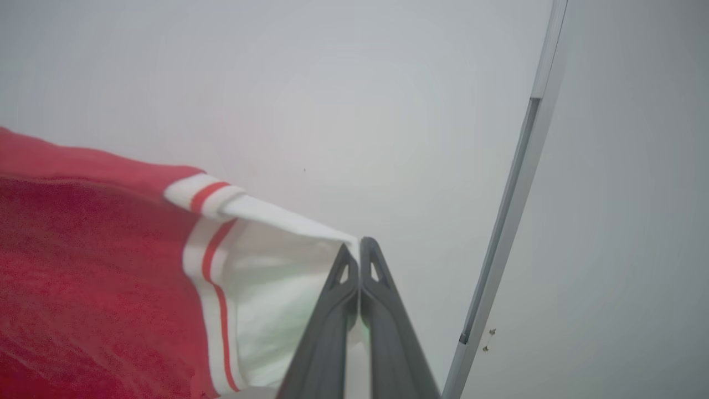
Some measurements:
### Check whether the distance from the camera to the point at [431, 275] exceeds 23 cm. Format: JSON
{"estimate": true}

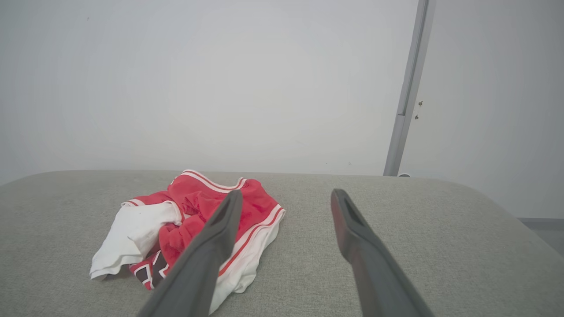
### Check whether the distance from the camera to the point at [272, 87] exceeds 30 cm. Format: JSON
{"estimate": true}

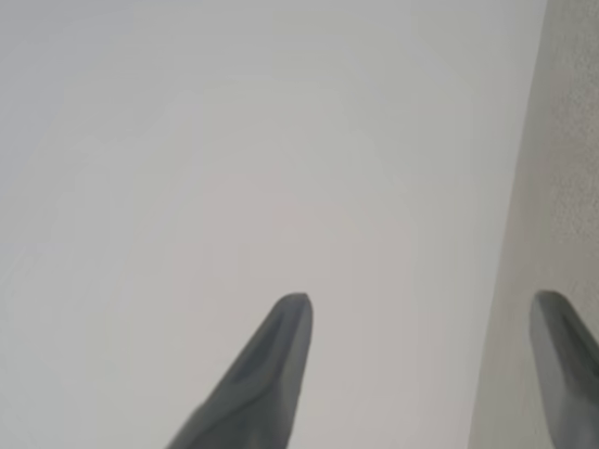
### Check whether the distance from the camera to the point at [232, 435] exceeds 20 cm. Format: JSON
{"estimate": false}

